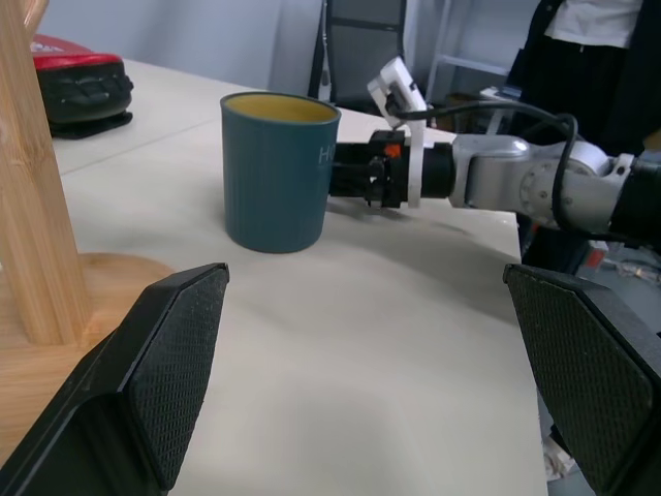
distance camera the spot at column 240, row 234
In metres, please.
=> Maybe 0.288 metres.
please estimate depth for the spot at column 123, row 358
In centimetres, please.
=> Roughly 6.1 centimetres from the viewpoint.
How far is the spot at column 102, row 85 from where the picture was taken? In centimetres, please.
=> 39.8 centimetres, roughly.
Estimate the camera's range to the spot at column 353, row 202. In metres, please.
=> It's 0.385 metres away.
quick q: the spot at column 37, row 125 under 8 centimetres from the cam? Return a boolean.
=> False
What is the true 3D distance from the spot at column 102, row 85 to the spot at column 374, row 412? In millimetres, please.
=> approx 400 millimetres
